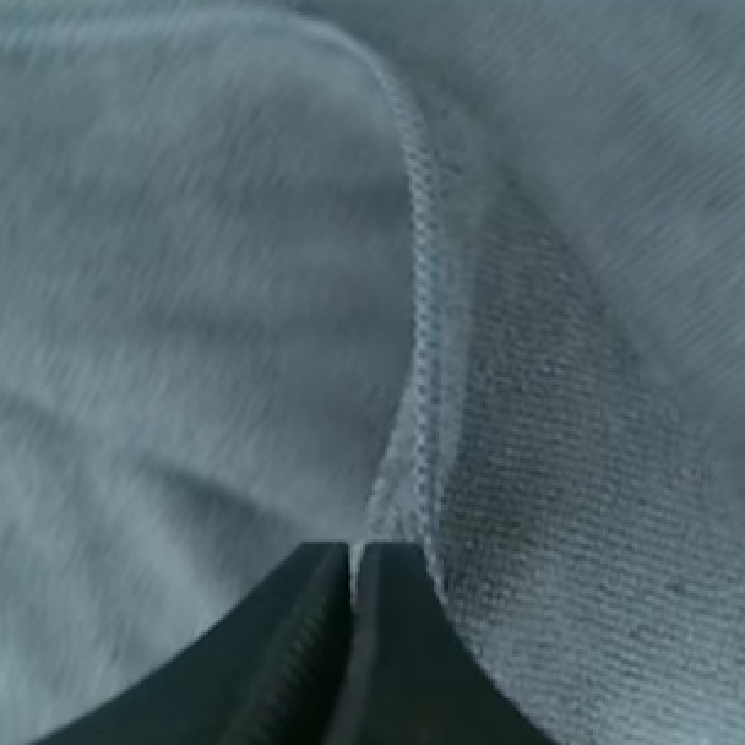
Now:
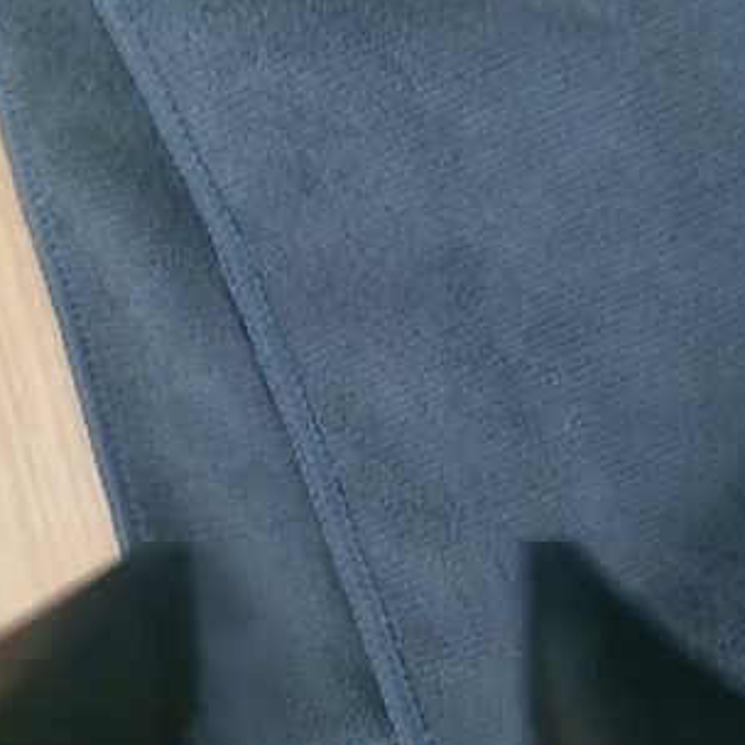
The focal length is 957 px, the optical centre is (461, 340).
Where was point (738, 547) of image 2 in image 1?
out of view
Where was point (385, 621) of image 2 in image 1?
out of view
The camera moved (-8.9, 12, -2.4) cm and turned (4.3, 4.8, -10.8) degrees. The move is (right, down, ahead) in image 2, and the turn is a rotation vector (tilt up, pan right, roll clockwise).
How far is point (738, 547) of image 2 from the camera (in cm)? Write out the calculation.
Same point in image 1: out of view, so can't triangulate
Depth by eye: about 20.5 cm
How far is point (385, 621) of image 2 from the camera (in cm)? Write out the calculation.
Same point in image 1: out of view, so can't triangulate
Depth by eye: about 20.2 cm
